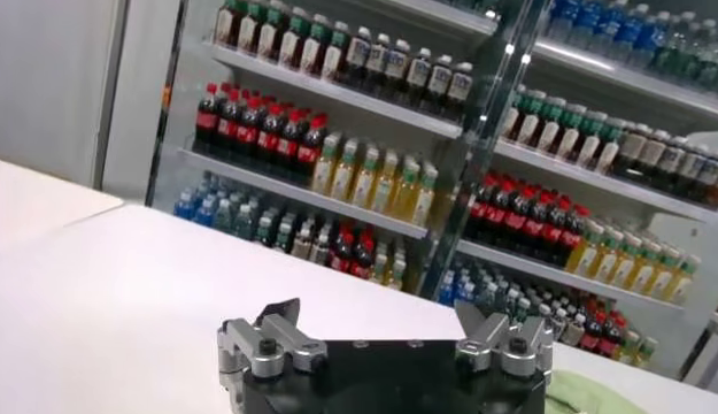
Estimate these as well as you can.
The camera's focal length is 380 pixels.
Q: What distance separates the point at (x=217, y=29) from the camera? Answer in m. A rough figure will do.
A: Maybe 1.2 m.
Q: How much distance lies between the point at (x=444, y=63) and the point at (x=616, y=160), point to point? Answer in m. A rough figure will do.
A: Around 0.7 m.
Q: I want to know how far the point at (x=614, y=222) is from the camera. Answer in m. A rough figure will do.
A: Around 1.5 m.
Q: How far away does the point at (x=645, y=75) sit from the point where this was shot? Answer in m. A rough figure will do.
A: Around 1.3 m.
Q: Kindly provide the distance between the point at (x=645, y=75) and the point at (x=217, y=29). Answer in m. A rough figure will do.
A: They're about 1.4 m apart.
